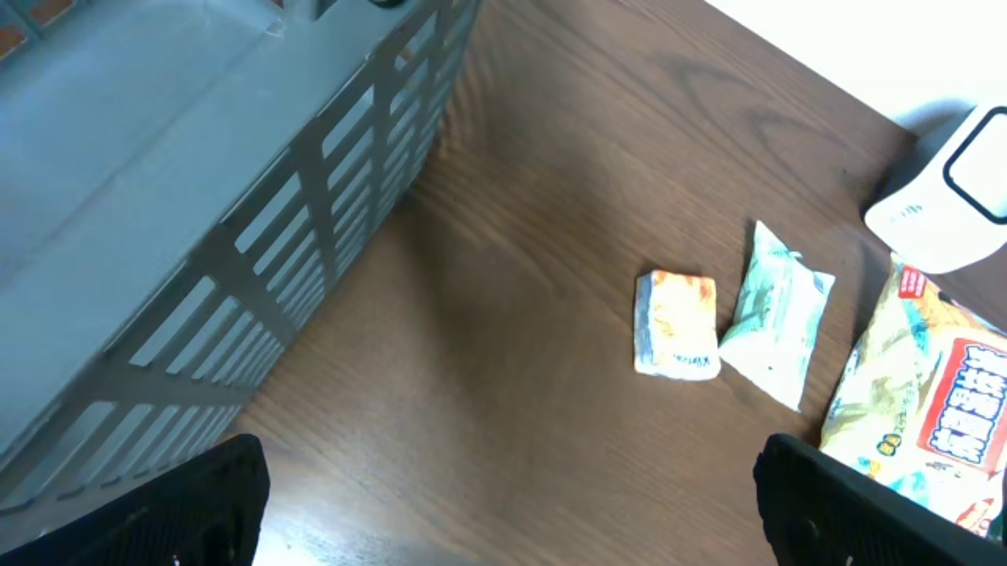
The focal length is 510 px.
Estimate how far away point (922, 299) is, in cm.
37.7
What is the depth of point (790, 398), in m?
0.375
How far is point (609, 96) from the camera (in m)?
0.440
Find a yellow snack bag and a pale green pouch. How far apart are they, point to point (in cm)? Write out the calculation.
Yellow snack bag: pixel (914, 430), depth ≈ 34.7 cm
Pale green pouch: pixel (767, 345), depth ≈ 36.3 cm
Gap in the image plane ≈ 11.0 cm
Depth gap = 36.3 − 34.7 = 1.6 cm
Total distance = √(gap in the image plane² + depth gap²) = √(11.0² + 1.6²) = 11.1 cm
